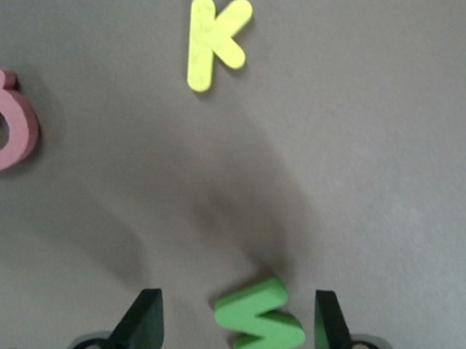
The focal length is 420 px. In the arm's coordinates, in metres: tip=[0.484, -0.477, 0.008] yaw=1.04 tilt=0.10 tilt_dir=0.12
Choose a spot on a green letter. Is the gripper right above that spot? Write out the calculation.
Green letter: pixel (260, 322)
Where the gripper would land: (237, 318)
Error right in the picture ≈ 0.010 m
Error up in the picture ≈ -0.002 m
Picture right, in the arm's axes = (cos(yaw), sin(yaw)) = (cos(1.04), sin(1.04)) = (0.506, 0.862)
Picture up, in the arm's axes = (-sin(yaw), cos(yaw)) = (-0.862, 0.506)
Move = error right * picture right + error up * picture up = 0.010 * (0.506, 0.862) + (-0.002) * (-0.862, 0.506) = (0.007, 0.008) m
New position = tip + move = (0.484, -0.477) + (0.007, 0.008) = (0.491, -0.469) m
Distance to move = sqrt(0.007^2 + 0.008^2) = 0.011 m
Lined up (within 0.02 m)? 0.011 < 0.02, so yes
